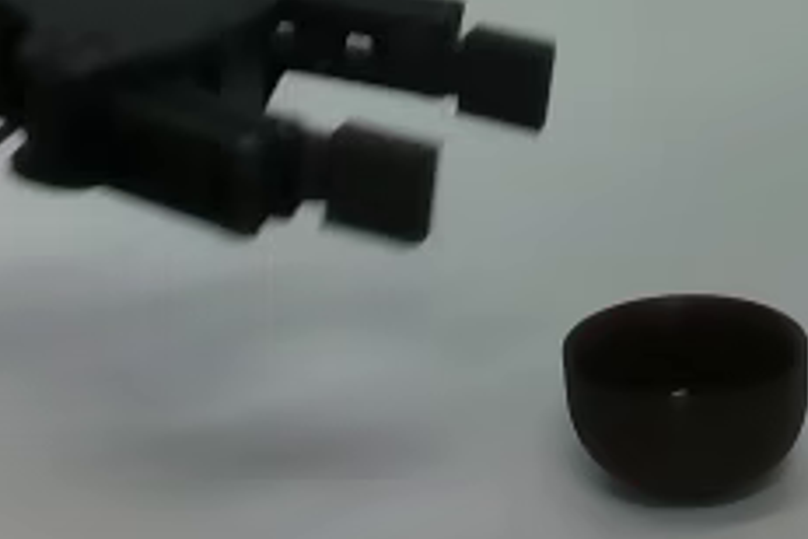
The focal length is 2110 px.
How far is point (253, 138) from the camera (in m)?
0.399
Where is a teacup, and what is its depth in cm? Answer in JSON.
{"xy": [687, 390], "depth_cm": 45.4}
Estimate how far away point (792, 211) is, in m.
0.587
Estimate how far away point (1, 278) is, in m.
0.572
